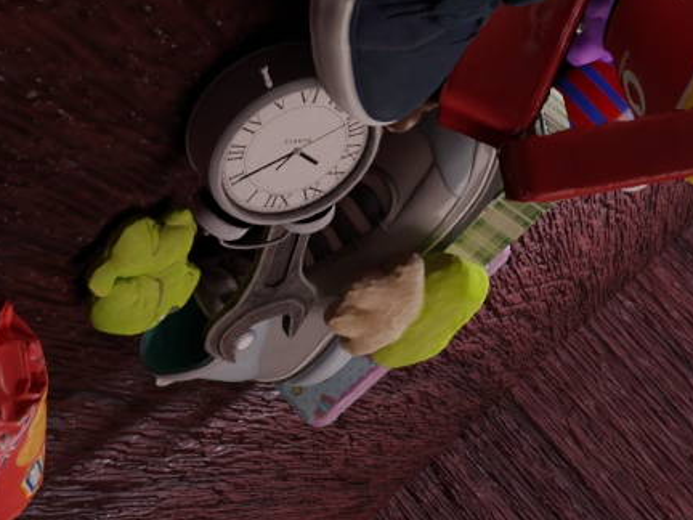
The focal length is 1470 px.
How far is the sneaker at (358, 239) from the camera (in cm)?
90.0
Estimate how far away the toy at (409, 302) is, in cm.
90.1
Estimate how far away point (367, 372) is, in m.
1.119
